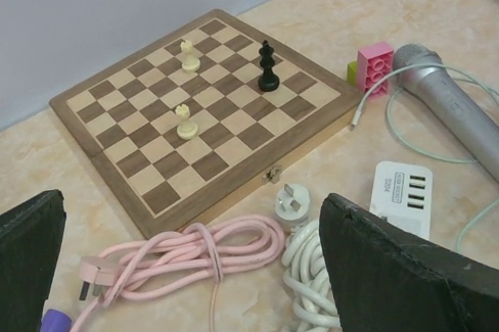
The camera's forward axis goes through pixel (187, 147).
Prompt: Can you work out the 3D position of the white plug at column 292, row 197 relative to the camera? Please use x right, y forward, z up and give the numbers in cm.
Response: (9.5, 39.6, -4.5)

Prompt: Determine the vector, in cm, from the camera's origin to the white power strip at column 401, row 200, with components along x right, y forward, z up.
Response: (19.0, 38.9, -4.7)

